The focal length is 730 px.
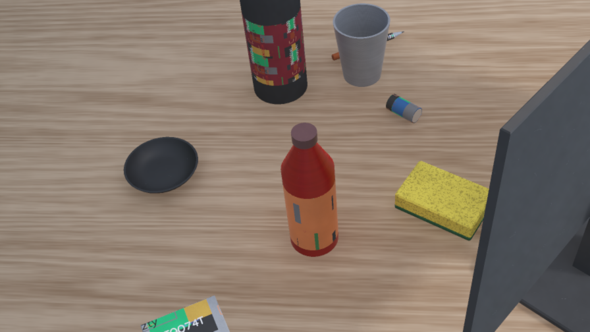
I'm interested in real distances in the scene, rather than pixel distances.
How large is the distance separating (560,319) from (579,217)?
14.0cm

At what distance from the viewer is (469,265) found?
93.5cm

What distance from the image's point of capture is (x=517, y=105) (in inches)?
44.13

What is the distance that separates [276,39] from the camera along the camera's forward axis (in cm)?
106.7

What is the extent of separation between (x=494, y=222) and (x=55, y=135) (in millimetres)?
807

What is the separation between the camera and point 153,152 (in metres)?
1.10

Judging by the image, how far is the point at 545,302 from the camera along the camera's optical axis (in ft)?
2.89

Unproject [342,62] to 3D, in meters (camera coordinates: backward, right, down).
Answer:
(-1.158, 0.075, -0.164)

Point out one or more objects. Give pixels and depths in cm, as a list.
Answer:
- bottle (310, 193): 86.7 cm
- battery (403, 108): 110.3 cm
- bowl (160, 165): 109.0 cm
- cup (362, 50): 110.7 cm

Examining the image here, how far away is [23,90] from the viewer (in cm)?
123.7

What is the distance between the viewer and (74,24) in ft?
4.43

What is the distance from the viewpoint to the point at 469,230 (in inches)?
37.14

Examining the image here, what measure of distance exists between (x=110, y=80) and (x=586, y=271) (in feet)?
2.62

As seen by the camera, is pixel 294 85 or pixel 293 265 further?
pixel 294 85

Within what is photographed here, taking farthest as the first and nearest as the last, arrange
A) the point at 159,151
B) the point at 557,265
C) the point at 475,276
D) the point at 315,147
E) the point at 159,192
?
the point at 159,151 > the point at 159,192 > the point at 557,265 > the point at 315,147 > the point at 475,276

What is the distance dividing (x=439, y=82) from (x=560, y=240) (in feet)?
1.46

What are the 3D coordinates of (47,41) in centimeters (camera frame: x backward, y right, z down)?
(-132.3, -44.8, -22.5)

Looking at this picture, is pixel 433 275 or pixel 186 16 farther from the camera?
pixel 186 16
